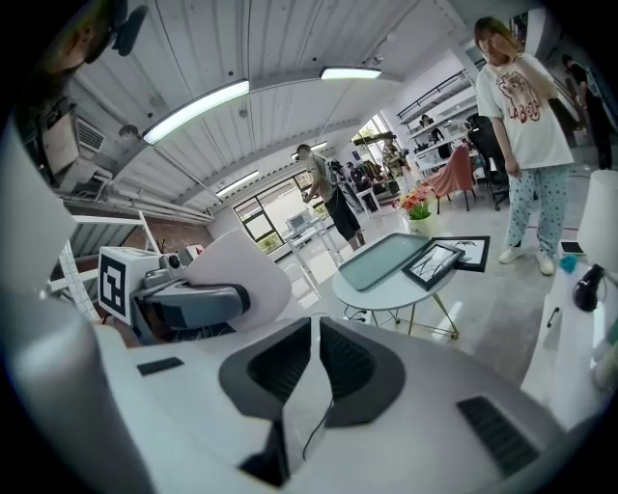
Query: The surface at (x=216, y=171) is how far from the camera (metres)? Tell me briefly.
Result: 2.7 m.
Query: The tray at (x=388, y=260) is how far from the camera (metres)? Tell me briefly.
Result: 0.5 m.
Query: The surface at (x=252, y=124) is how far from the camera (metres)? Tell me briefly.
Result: 2.1 m.
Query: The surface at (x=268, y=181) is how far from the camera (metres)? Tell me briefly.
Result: 4.2 m.
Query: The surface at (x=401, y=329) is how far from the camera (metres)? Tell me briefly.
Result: 0.8 m.
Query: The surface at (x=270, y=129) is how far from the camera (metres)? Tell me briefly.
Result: 2.5 m.
